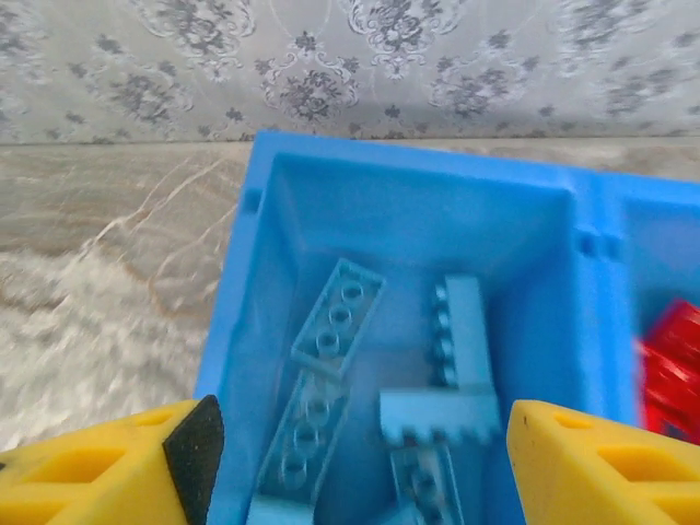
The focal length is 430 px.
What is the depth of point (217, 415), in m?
0.09
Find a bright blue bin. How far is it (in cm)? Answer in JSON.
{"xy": [419, 216], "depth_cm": 22.3}
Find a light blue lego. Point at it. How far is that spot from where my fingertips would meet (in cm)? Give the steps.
Where the fingertips would meet: at (361, 424), depth ≈ 9.3 cm
Light blue lego: at (324, 345), depth ≈ 25.2 cm
Ahead = object depth - fingertip depth = 25.2 - 9.3 = 15.9 cm
Right of the fingertips ≈ -2.0 cm
Down from the fingertips ≈ 1.3 cm
Straight-line distance = sqrt(ahead^2 + right^2 + down^2) = sqrt(15.9^2 + (-2.0)^2 + 1.3^2) = 16.1 cm
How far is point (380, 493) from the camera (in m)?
0.24
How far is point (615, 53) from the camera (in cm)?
26.8
